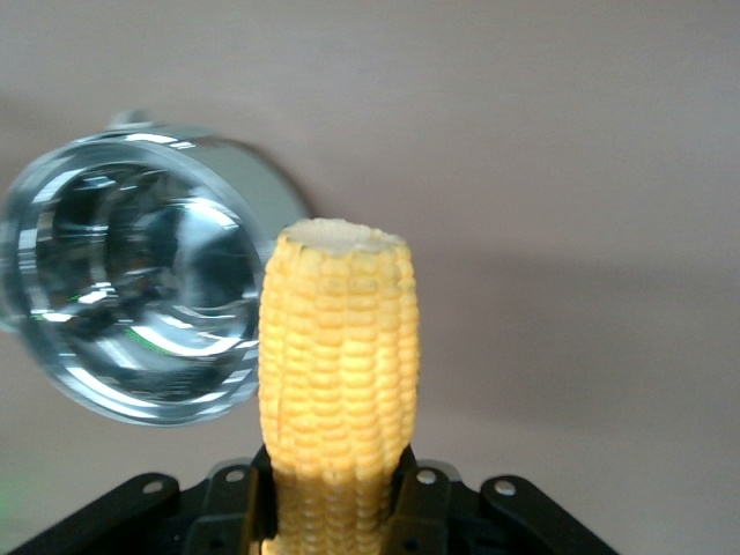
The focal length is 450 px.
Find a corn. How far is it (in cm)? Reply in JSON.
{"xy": [338, 306], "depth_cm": 10.1}
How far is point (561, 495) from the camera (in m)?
0.50
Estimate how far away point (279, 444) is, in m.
0.11
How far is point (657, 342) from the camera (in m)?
0.44
